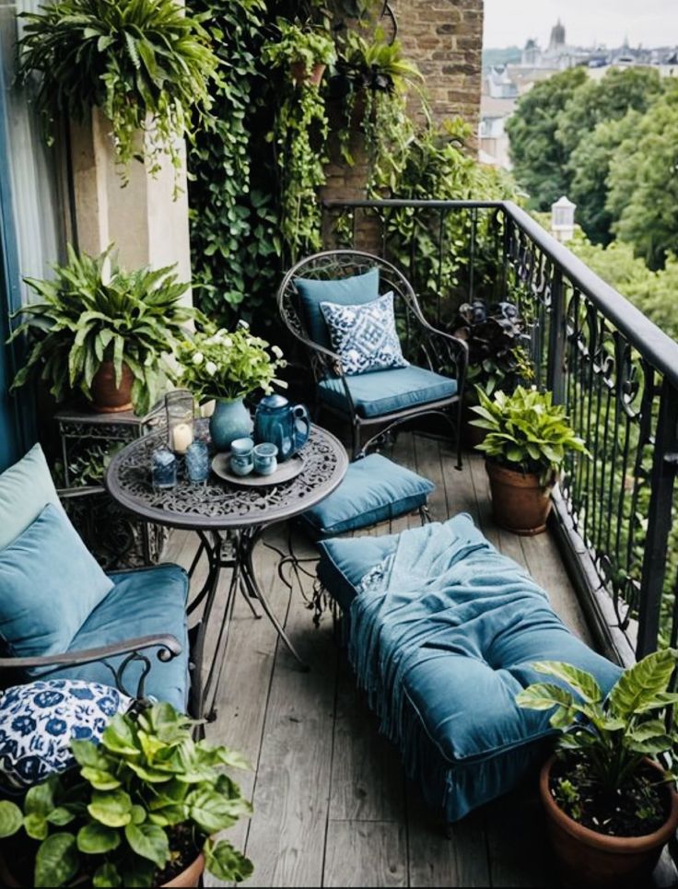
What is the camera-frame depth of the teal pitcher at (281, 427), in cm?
275.0
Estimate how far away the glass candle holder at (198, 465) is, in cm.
267.0
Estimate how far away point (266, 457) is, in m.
2.68
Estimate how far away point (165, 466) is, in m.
2.63
